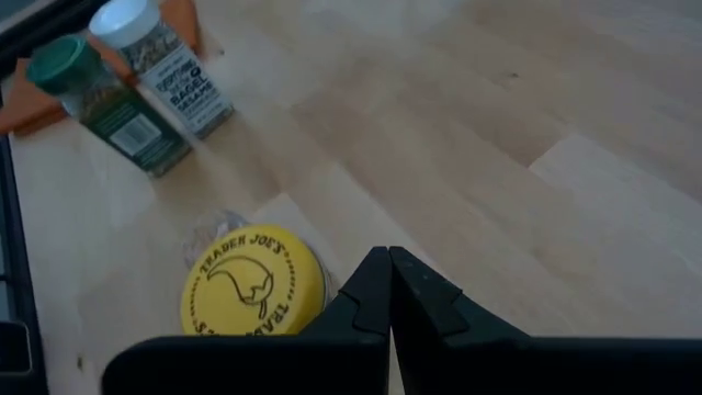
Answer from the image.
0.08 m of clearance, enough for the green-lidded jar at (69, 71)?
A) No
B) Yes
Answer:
B) Yes
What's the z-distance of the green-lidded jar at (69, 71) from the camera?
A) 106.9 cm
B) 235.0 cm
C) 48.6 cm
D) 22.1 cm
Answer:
D) 22.1 cm
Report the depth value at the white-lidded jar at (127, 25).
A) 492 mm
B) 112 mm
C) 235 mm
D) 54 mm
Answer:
C) 235 mm
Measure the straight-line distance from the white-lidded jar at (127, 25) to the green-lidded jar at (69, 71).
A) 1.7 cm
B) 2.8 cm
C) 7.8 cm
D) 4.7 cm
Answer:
D) 4.7 cm
